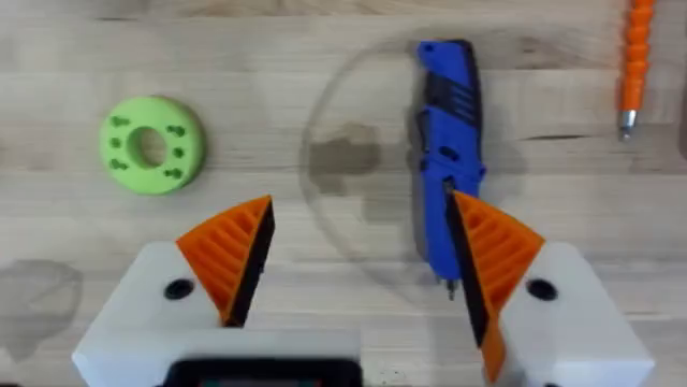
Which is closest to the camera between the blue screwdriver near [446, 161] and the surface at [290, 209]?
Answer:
the blue screwdriver near [446, 161]
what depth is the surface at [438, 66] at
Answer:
about 31.2 centimeters
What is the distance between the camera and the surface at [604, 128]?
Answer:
about 35.1 centimeters
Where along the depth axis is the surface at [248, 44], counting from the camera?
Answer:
about 35.2 centimeters
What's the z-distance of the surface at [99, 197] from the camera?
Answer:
about 38.8 centimeters
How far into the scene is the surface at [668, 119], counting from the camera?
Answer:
about 34.6 centimeters
